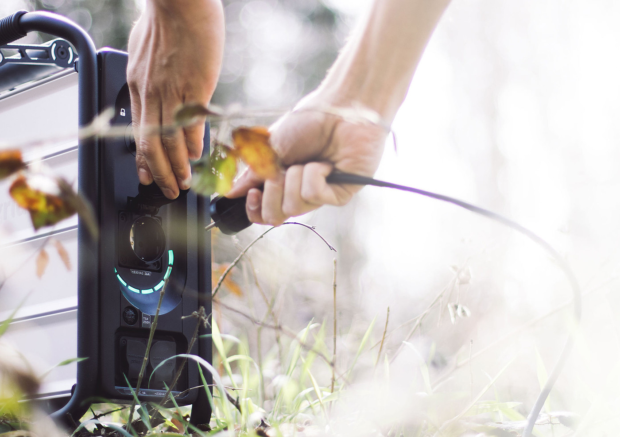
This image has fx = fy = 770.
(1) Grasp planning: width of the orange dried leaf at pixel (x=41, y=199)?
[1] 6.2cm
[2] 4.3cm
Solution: 2
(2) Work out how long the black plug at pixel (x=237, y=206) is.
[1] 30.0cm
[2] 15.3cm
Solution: 2
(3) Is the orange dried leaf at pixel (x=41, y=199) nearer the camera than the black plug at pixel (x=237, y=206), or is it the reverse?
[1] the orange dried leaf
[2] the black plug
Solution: 1
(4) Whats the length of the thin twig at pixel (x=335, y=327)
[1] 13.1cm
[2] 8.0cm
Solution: 1
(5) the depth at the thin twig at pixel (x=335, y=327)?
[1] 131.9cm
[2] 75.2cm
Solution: 2
